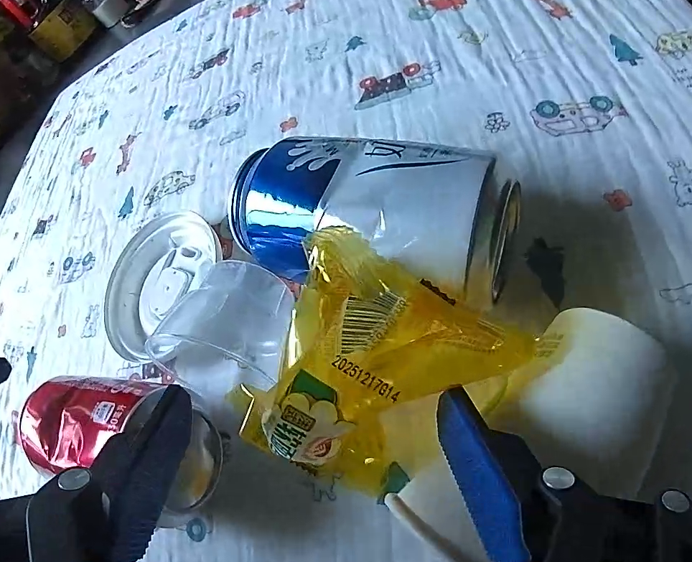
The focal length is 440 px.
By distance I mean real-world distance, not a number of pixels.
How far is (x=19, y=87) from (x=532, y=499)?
949 millimetres

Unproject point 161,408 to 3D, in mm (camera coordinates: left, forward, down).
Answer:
(46, 102, 33)

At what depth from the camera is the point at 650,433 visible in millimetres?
100

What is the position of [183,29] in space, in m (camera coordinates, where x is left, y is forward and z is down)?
(0.187, 0.439, -0.300)

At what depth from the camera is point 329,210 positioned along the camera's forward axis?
0.155m

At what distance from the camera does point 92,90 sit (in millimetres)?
483

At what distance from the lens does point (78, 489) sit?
0.213ft

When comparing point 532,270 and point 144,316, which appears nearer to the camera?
point 532,270

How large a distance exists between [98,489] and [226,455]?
13.7 centimetres

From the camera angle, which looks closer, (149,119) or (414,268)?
(414,268)

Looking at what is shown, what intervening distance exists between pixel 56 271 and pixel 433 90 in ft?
1.111

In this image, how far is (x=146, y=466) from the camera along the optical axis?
3.28 inches

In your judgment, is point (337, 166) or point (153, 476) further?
point (337, 166)

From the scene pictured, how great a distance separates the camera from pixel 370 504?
164 mm

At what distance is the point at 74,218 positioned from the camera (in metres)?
0.353

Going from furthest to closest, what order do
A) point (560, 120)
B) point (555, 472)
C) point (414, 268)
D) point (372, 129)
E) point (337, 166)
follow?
point (372, 129) > point (560, 120) > point (337, 166) > point (414, 268) > point (555, 472)

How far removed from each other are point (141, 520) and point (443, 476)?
2.86 inches

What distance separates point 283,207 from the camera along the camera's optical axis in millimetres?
166

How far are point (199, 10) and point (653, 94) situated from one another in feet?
1.613

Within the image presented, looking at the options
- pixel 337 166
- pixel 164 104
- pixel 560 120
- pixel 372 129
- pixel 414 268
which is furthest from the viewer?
pixel 164 104

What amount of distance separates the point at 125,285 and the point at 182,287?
4.9cm

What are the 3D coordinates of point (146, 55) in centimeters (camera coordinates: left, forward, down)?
(24.0, 45.1, -27.8)

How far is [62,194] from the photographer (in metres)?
0.390
